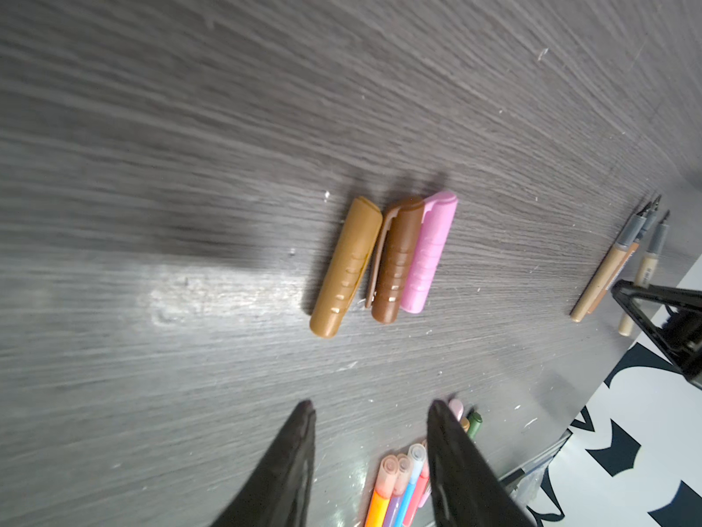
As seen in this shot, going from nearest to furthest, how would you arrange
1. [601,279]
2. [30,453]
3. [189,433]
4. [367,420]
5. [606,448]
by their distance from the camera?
[30,453]
[189,433]
[367,420]
[601,279]
[606,448]

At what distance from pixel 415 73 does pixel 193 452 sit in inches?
7.11

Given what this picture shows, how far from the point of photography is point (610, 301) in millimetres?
348

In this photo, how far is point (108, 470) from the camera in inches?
5.08

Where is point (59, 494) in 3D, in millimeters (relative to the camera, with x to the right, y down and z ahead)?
(-111, 82, 124)

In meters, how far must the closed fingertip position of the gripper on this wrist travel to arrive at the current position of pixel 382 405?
0.12

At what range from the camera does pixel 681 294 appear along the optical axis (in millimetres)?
259

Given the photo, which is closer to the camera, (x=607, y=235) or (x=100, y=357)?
(x=100, y=357)

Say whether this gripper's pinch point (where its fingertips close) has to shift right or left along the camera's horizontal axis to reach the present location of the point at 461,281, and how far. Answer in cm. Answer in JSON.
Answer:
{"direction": "right", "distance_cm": 6.4}

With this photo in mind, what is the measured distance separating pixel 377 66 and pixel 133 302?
10.8 cm

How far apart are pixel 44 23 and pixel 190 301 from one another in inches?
2.91

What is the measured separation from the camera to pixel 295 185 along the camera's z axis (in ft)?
0.34

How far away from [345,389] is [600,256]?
0.868 ft

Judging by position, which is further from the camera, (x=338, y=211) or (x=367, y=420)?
(x=367, y=420)

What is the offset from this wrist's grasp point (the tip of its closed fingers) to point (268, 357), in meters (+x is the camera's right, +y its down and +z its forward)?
(-0.042, -0.008, 0.041)

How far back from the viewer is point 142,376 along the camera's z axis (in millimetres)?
114

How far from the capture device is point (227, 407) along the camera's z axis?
14.1cm

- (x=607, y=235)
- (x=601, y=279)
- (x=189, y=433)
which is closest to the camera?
(x=189, y=433)

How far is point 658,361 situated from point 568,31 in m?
0.74

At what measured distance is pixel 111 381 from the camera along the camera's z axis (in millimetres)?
110

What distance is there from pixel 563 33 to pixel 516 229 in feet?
0.31

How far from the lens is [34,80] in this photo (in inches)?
2.65

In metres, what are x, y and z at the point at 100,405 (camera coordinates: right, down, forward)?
(-0.089, 0.047, 0.113)

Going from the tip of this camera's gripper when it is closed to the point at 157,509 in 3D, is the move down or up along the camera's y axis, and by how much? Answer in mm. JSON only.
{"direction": "down", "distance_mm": 64}

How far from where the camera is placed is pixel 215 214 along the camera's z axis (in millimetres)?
97

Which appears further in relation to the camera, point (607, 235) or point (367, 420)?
point (607, 235)

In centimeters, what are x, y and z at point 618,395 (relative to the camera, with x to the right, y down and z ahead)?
(58.7, 27.0, 61.9)
